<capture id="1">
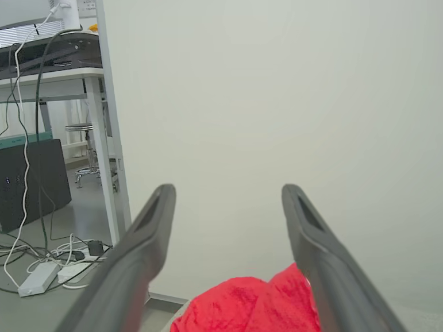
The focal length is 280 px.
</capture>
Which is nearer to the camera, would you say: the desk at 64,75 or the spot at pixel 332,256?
Closer: the spot at pixel 332,256
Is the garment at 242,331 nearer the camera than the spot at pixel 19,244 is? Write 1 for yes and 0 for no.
1
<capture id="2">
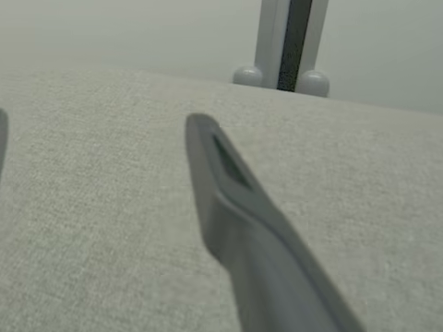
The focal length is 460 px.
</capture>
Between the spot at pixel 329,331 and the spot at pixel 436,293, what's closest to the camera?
The spot at pixel 329,331 is nearer.
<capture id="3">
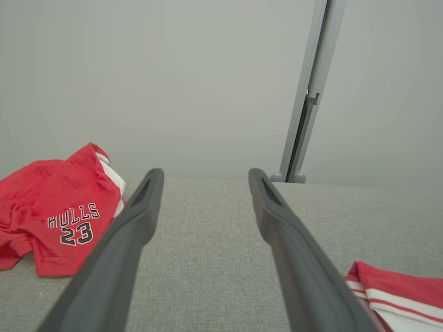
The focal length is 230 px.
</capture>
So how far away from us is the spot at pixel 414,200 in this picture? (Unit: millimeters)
419mm or so.
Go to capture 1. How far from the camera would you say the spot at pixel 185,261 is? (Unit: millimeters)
Around 844mm.
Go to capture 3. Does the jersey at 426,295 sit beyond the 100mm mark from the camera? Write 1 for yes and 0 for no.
1
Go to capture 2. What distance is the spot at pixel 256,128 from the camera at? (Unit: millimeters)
The camera is 292mm from the spot at pixel 256,128.
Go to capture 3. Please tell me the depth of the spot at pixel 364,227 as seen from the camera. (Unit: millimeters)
Maybe 315mm.
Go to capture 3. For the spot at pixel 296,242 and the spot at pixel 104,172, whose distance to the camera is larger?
The spot at pixel 104,172, it's more distant.
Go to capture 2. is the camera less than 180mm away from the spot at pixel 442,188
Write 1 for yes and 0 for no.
0
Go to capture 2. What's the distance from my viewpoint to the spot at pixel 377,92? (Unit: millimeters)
It's about 647mm away.
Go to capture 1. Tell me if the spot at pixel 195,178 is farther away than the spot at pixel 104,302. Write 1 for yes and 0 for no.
1
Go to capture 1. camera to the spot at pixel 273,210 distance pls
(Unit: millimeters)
About 694mm.
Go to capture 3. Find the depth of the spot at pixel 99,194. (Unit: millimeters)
Maybe 300mm.
